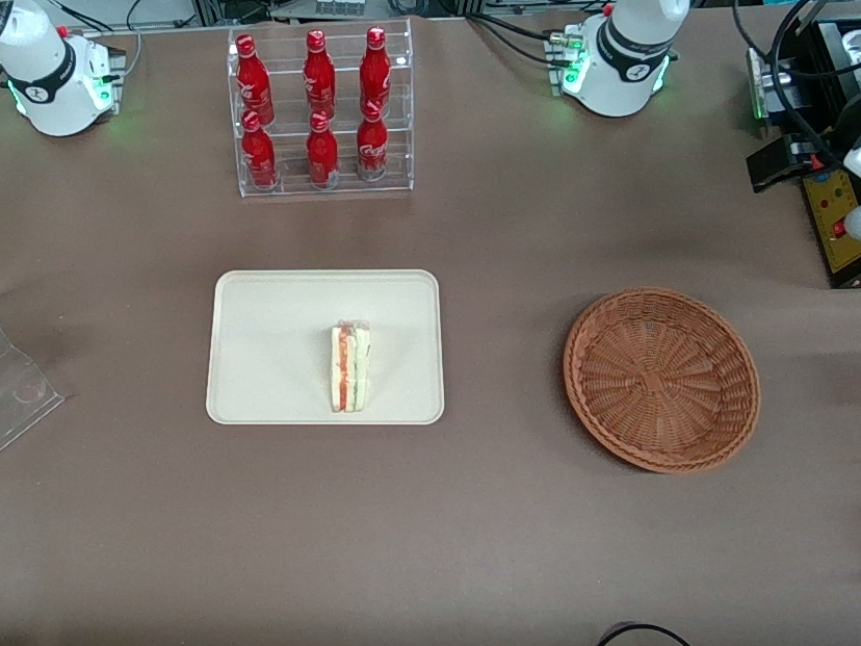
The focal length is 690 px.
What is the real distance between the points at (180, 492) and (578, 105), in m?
0.978
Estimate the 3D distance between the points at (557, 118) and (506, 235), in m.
0.267
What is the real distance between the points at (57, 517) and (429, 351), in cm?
62.7
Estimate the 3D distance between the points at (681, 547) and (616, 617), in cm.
14.1
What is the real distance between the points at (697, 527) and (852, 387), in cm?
34.1
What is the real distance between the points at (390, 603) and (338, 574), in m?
0.083
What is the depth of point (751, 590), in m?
0.960
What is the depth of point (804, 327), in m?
1.096
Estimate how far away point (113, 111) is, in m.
1.328
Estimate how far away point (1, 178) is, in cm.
128.2
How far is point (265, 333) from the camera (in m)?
1.137
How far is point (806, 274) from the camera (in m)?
1.130
